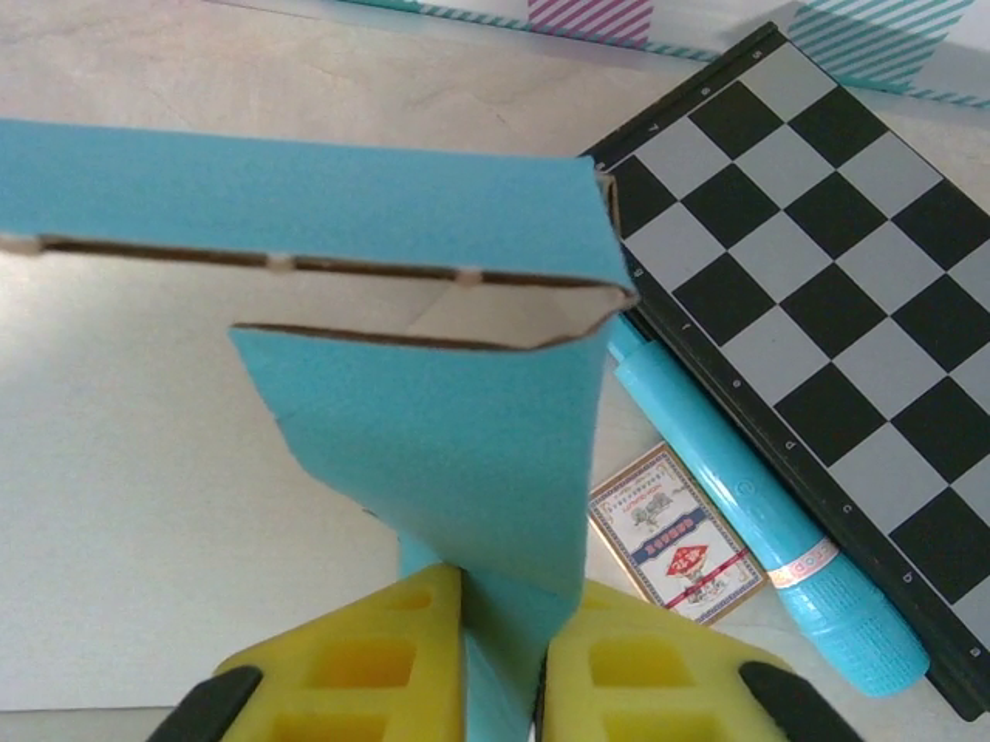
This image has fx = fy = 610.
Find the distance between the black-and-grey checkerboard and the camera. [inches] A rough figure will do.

13 inches

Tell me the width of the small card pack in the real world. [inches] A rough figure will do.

2 inches

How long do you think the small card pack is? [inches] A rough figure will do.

3 inches

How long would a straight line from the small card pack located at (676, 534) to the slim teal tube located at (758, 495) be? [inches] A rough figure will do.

2 inches

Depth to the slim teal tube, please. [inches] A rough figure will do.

12 inches

